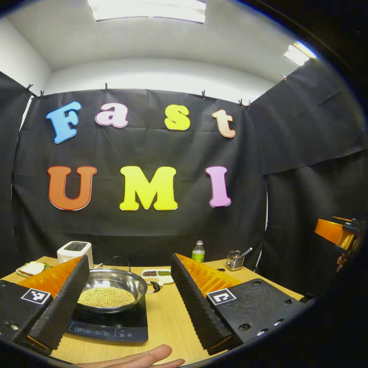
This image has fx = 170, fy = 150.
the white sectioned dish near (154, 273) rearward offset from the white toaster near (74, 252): 17 cm
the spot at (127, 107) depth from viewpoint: 99 cm
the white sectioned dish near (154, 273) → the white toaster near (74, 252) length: 40 cm
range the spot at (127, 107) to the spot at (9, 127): 88 cm
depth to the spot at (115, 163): 92 cm
